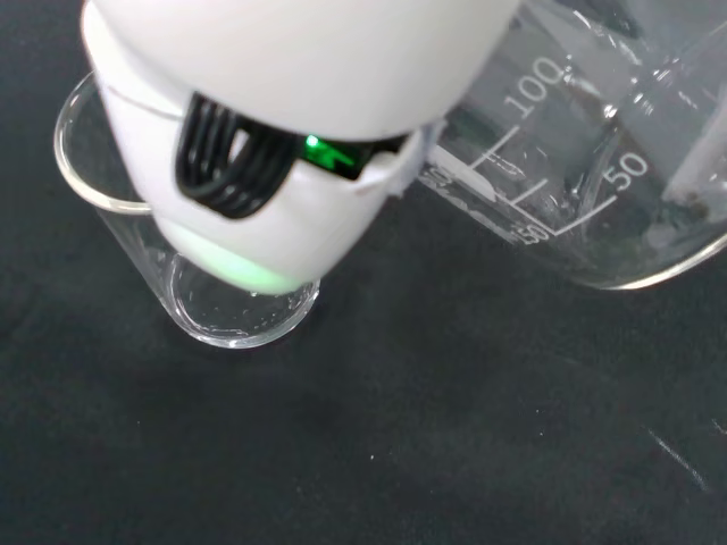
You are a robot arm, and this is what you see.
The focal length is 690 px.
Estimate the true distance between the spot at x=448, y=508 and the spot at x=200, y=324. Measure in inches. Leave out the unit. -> 4.4
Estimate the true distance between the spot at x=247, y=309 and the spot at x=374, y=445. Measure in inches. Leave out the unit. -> 2.8
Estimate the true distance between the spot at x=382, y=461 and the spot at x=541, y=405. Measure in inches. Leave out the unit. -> 2.3
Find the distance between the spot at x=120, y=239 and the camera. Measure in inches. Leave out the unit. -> 8.3
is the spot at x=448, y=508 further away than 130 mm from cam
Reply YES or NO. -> YES
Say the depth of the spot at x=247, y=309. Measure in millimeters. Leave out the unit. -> 268
